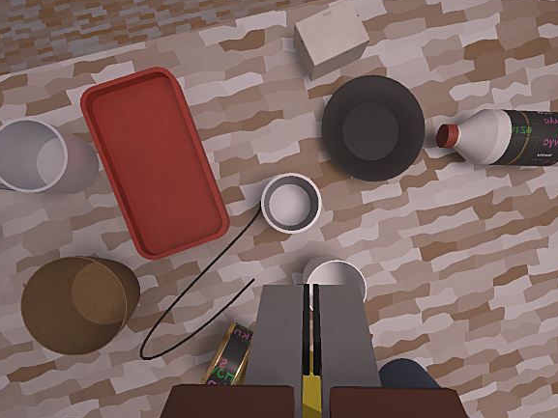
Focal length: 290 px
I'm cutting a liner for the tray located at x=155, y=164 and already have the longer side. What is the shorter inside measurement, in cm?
11.0
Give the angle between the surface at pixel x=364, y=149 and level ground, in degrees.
0
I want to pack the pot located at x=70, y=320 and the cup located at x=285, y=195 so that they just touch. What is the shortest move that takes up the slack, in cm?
18.0
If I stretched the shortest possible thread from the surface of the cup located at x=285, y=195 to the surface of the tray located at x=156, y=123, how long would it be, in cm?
5.2
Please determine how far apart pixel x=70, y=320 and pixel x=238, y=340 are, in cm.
22.4
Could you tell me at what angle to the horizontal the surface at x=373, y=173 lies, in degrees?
22
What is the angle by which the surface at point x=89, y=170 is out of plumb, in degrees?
4
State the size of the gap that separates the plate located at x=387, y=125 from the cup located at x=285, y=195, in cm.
4.9
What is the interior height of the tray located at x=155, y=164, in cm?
1.4
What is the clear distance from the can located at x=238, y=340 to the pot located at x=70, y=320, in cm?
10.9
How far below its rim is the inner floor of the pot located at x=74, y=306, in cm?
5.9
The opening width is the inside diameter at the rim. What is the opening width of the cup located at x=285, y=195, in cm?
6.5
